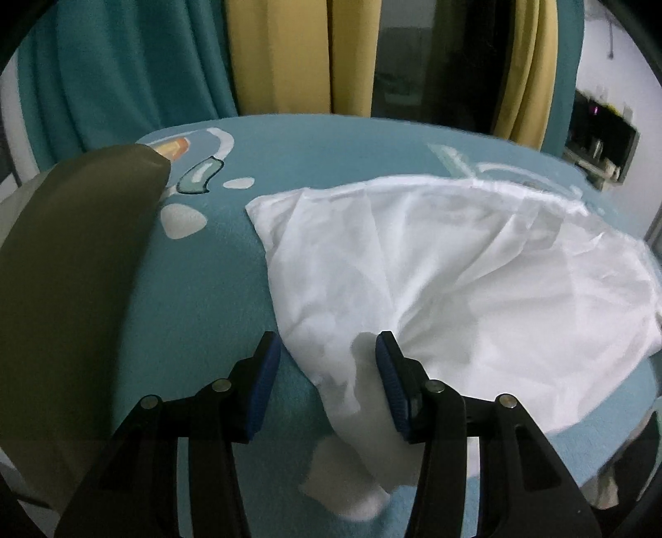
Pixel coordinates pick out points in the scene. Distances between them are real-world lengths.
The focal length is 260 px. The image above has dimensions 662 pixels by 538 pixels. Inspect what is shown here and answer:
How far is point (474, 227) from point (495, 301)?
7.6cm

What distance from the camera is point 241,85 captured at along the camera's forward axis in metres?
0.419

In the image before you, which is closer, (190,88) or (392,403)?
(392,403)

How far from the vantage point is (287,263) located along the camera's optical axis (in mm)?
161

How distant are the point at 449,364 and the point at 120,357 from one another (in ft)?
0.632

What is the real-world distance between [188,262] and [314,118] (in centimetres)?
36.8

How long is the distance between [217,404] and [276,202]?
167 mm

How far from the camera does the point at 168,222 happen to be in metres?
0.200

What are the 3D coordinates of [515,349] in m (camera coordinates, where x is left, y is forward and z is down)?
(-0.116, 0.118, 0.047)

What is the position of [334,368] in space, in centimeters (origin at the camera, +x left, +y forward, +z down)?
(-0.4, 11.6, 4.6)

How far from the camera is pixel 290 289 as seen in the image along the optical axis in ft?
0.484

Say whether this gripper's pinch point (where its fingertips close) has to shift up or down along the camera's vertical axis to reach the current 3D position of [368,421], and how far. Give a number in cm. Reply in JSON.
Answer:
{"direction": "down", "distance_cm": 3.0}

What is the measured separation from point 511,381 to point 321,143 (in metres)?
0.335

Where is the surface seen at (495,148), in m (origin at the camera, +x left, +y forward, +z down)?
(-0.337, 0.380, -0.246)

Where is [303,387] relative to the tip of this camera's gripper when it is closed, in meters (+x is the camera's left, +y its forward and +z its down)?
(0.011, -0.016, 0.021)

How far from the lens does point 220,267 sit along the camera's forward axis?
0.536ft

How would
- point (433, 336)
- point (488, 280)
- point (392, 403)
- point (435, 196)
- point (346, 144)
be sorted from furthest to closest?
point (346, 144), point (435, 196), point (488, 280), point (433, 336), point (392, 403)

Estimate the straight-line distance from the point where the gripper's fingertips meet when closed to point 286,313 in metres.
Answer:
0.026

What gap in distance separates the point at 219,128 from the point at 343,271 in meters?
0.397

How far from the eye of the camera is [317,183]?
23.8 centimetres

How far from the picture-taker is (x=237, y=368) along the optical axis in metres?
0.088

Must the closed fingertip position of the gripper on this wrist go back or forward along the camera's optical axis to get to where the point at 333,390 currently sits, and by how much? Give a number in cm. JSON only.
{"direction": "back", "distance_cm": 2.1}

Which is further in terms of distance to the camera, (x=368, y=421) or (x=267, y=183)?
(x=267, y=183)

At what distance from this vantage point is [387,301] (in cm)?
14.2

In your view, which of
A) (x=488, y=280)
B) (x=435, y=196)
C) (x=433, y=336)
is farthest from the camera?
(x=435, y=196)

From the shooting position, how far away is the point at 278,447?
3.68 inches

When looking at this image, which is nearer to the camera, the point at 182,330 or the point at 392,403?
the point at 392,403
